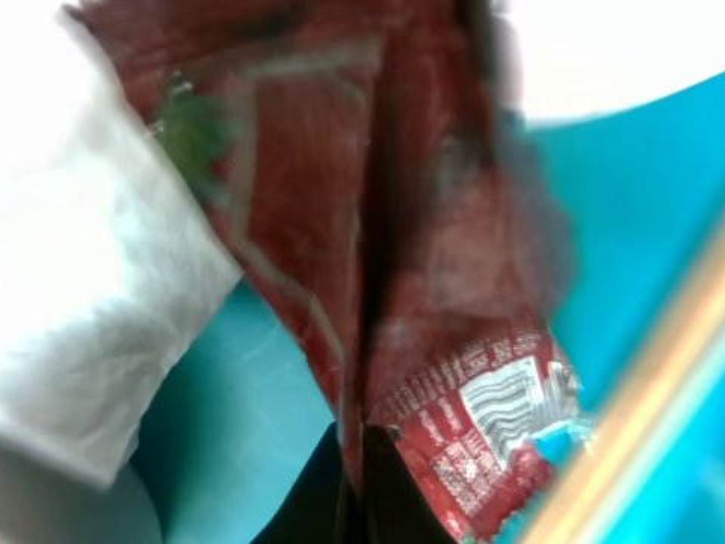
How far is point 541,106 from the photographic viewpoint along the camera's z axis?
0.09m

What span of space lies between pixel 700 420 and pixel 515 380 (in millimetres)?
58

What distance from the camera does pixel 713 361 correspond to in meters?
0.13

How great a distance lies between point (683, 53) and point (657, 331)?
68 millimetres

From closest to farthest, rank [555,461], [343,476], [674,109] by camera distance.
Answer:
1. [343,476]
2. [674,109]
3. [555,461]

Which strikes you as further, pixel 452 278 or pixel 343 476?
pixel 452 278

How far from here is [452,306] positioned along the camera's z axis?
0.12 metres

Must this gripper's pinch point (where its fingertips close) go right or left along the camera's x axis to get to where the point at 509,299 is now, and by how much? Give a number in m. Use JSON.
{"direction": "right", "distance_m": 0.037}

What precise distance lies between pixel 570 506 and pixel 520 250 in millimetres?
79

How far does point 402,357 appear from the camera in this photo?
114 millimetres

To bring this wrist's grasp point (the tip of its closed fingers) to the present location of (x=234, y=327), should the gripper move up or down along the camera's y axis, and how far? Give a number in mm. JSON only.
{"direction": "up", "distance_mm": 21}

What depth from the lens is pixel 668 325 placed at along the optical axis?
0.411 feet

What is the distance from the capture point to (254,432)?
127mm

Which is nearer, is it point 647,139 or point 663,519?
point 647,139

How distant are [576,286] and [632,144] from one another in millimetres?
35

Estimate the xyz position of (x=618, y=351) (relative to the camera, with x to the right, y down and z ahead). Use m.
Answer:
(0.067, 0.021, 0.128)

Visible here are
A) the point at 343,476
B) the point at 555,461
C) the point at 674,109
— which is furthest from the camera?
the point at 555,461

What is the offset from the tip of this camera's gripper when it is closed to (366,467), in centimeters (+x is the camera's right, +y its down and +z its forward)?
(0.2, -0.4, -2.1)

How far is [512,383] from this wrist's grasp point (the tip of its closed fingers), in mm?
47

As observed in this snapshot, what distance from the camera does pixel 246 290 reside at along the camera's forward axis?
4.53 inches

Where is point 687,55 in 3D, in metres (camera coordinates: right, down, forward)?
(0.059, -0.040, 0.089)

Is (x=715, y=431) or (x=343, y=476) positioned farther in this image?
(x=715, y=431)

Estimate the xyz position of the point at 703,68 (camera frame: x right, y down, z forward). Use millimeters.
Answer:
(61, -36, 88)

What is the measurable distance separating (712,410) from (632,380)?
0.03 meters

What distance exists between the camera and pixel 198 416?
125 mm

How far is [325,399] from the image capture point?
0.406 feet

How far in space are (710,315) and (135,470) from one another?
0.502 ft
